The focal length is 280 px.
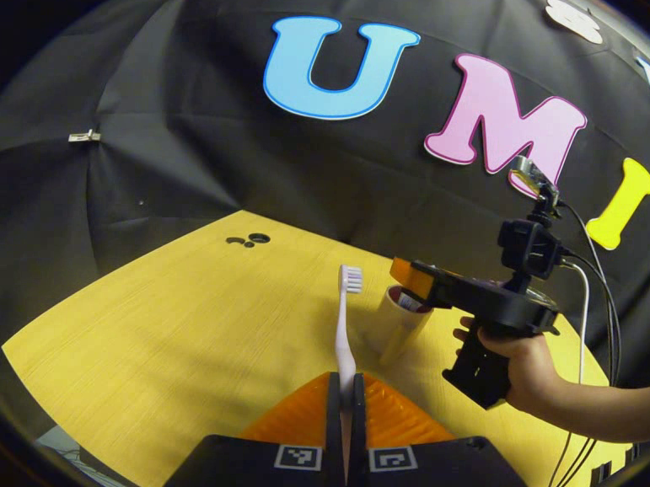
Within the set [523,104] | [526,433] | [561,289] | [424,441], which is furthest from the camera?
[561,289]

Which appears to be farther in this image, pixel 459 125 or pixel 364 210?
pixel 364 210

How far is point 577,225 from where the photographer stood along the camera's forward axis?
0.478 m

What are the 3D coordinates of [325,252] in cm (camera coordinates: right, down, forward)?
(0.0, 2.6, 71.5)

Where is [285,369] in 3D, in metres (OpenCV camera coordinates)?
(-0.067, 0.226, 0.384)

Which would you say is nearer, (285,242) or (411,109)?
(411,109)

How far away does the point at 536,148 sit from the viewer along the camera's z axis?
435mm

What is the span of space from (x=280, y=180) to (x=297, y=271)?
0.270 metres

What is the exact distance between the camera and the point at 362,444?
0.069 metres

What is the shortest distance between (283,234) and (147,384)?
0.563 m

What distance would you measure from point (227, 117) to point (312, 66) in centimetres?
26.1

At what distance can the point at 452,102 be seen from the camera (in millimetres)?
453

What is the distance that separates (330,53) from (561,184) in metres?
0.641

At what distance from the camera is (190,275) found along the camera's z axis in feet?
1.734

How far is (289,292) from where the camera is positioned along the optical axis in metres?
0.553

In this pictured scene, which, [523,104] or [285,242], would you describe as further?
[285,242]

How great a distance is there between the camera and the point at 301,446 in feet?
0.209

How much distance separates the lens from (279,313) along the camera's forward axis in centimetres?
49.6

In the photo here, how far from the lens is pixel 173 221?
726mm

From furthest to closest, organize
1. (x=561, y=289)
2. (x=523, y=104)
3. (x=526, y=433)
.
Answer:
(x=561, y=289)
(x=523, y=104)
(x=526, y=433)

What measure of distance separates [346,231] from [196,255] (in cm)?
38.8

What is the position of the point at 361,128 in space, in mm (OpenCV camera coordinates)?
(75, -291, 546)

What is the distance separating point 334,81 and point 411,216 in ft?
1.334
